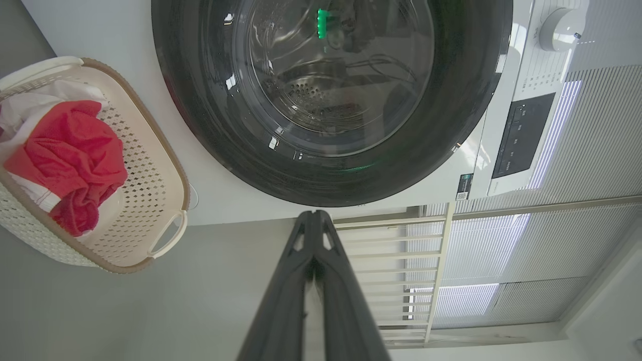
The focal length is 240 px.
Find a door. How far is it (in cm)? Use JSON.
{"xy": [210, 140], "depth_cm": 39.3}
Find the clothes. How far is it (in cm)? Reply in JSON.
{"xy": [75, 151], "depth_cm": 29.3}
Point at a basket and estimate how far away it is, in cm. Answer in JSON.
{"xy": [135, 125], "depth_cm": 41.1}
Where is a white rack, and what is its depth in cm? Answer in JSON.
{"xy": [391, 256], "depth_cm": 177.6}
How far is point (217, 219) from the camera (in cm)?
55.4
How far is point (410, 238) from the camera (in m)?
1.710
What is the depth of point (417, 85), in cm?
35.3
